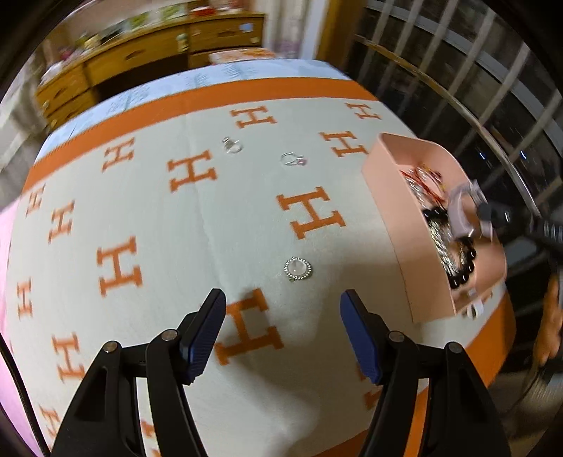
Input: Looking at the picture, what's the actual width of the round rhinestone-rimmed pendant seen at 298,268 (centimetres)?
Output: 2cm
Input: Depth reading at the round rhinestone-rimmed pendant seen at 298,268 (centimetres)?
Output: 16cm
